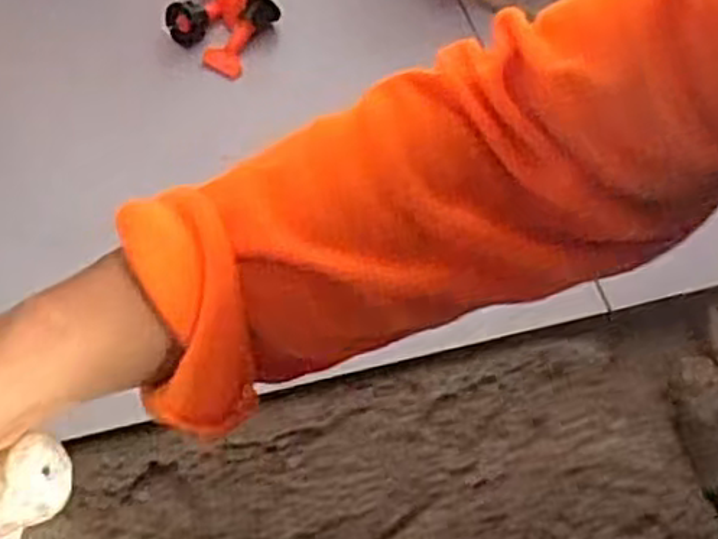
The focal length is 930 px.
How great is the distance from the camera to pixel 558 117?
0.307 m

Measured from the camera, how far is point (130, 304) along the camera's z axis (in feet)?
1.109

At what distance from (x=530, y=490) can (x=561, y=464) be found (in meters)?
0.025

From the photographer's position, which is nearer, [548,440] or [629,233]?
[629,233]

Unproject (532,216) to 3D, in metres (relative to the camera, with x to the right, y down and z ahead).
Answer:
(0.062, -0.020, 0.342)

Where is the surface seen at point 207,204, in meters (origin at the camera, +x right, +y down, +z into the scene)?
(-0.056, -0.024, 0.339)

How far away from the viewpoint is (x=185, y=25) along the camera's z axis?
653 millimetres

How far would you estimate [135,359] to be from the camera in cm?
33.9

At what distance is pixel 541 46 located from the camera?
1.044 ft

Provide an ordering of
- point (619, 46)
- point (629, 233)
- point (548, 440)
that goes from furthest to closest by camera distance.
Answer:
point (548, 440) > point (629, 233) > point (619, 46)

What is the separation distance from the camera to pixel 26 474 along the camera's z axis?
0.365 m

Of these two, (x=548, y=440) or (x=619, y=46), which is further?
(x=548, y=440)

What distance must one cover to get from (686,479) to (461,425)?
130 mm

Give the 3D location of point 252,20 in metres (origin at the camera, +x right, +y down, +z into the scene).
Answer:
(-0.079, -0.184, 0.666)

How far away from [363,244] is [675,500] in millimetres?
323

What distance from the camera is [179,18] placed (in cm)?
64.8

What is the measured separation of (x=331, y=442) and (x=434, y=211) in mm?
259

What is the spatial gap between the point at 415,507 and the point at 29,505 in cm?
24.5

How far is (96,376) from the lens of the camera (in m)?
0.338

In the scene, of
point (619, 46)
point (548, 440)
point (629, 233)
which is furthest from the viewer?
point (548, 440)

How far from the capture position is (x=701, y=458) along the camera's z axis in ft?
1.907

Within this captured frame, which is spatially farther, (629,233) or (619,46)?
(629,233)

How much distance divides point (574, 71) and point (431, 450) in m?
0.313
